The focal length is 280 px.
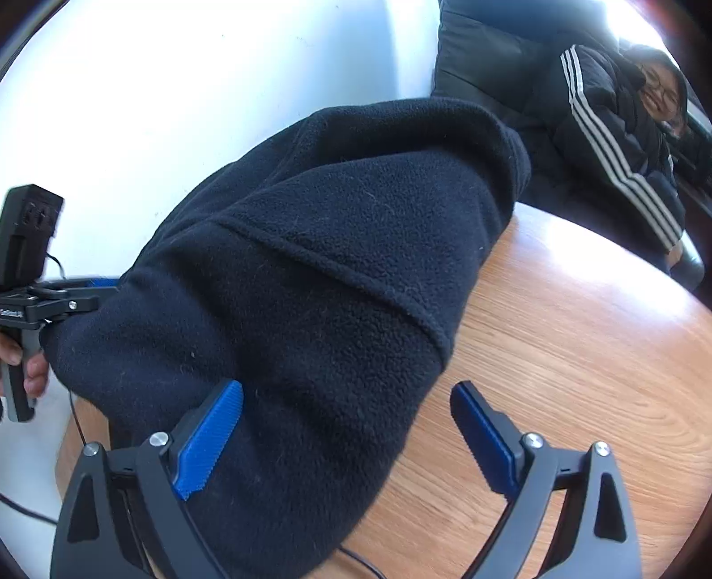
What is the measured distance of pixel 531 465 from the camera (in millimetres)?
51

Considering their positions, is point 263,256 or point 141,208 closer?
point 263,256

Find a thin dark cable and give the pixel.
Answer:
(361,561)

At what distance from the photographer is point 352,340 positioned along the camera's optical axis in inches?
4.07

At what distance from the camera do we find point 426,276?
11.5 centimetres

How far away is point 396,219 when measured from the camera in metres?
0.121

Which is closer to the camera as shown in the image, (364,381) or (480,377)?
(364,381)

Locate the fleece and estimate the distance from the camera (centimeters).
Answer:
(311, 277), 11.2 centimeters

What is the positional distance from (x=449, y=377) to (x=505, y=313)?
0.202 feet

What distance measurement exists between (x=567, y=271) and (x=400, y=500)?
0.682ft

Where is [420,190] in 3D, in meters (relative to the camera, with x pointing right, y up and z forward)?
(0.032, 0.049, 0.128)

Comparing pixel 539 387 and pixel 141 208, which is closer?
pixel 539 387

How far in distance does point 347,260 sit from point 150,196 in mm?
469

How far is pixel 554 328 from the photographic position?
0.512 feet

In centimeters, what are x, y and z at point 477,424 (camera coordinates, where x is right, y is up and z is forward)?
(4.3, -4.6, 8.1)

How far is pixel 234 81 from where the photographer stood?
42.9 cm

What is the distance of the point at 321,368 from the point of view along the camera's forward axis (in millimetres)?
101

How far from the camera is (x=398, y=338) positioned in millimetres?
102

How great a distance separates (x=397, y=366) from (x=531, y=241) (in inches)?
7.30
